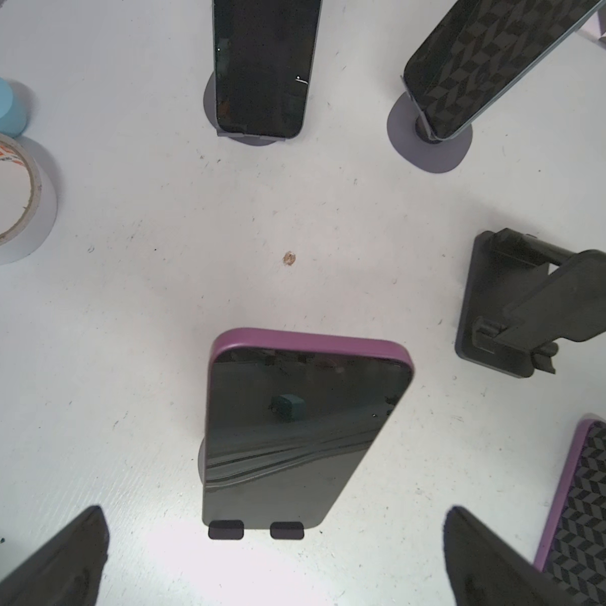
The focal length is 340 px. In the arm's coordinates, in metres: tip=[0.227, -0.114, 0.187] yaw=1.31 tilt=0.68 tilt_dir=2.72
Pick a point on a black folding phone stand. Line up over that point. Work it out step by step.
Black folding phone stand: at (527, 306)
Where the gripper would land: (246, 477)
Error right in the image: about 0.205 m
Error up in the image: about 0.097 m
Image right, in the arm's axes = (cos(yaw), sin(yaw)) = (cos(1.31), sin(1.31)) = (0.258, 0.966)
Image up, in the arm's axes = (-sin(yaw), cos(yaw)) = (-0.966, 0.258)
Move = error right * image right + error up * image up = 0.205 * (0.258, 0.966) + 0.097 * (-0.966, 0.258) = (-0.041, 0.223) m
Goal = tip + move = (0.227, -0.114) + (-0.041, 0.223) = (0.186, 0.109) m
Distance to move = sqrt((-0.041)^2 + 0.223^2) = 0.227 m
Lined up already (within 0.02 m)? 0.227 >= 0.02, so no
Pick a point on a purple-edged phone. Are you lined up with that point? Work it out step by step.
Purple-edged phone: at (305, 394)
Where the gripper would land: (246, 477)
Error right in the image: about 0.018 m
Error up in the image: about 0.035 m
Image right, in the arm's axes = (cos(yaw), sin(yaw)) = (cos(1.31), sin(1.31)) = (0.258, 0.966)
Image up, in the arm's axes = (-sin(yaw), cos(yaw)) = (-0.966, 0.258)
Move = error right * image right + error up * image up = 0.018 * (0.258, 0.966) + 0.035 * (-0.966, 0.258) = (-0.029, 0.026) m
Goal = tip + move = (0.227, -0.114) + (-0.029, 0.026) = (0.198, -0.088) m
Distance to move = sqrt((-0.029)^2 + 0.026^2) = 0.039 m
Lined up (within 0.02 m)? 0.039 >= 0.02, so no
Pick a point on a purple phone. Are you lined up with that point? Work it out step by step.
Purple phone: at (598, 512)
Where the gripper would land: (246, 477)
Error right in the image: about 0.306 m
Error up in the image: about -0.053 m
Image right, in the arm's axes = (cos(yaw), sin(yaw)) = (cos(1.31), sin(1.31)) = (0.258, 0.966)
Image up, in the arm's axes = (-sin(yaw), cos(yaw)) = (-0.966, 0.258)
Move = error right * image right + error up * image up = 0.306 * (0.258, 0.966) + (-0.053) * (-0.966, 0.258) = (0.130, 0.282) m
Goal = tip + move = (0.227, -0.114) + (0.130, 0.282) = (0.357, 0.168) m
Distance to move = sqrt(0.130^2 + 0.282^2) = 0.311 m
Lined up (within 0.02 m)? 0.311 >= 0.02, so no
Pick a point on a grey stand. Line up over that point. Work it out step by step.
Grey stand: at (437, 156)
Where the gripper would land: (246, 477)
Error right in the image: about 0.191 m
Error up in the image: about 0.252 m
Image right, in the arm's axes = (cos(yaw), sin(yaw)) = (cos(1.31), sin(1.31)) = (0.258, 0.966)
Image up, in the arm's axes = (-sin(yaw), cos(yaw)) = (-0.966, 0.258)
Move = error right * image right + error up * image up = 0.191 * (0.258, 0.966) + 0.252 * (-0.966, 0.258) = (-0.194, 0.250) m
Goal = tip + move = (0.227, -0.114) + (-0.194, 0.250) = (0.033, 0.136) m
Distance to move = sqrt((-0.194)^2 + 0.250^2) = 0.316 m
Lined up already (within 0.02 m)? 0.316 >= 0.02, so no
